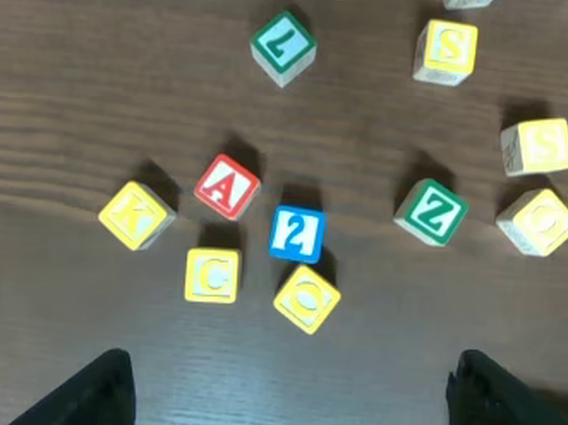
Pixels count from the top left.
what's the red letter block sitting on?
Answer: It's sitting on a dark wood-grain surface.
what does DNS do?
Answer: Translates domain names into IP addresses.
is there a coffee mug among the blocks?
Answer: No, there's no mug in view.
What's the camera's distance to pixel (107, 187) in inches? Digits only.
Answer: 14.2
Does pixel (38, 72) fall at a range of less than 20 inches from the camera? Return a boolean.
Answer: True
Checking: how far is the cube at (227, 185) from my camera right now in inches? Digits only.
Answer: 12.9
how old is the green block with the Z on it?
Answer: Can't tell from a photo.
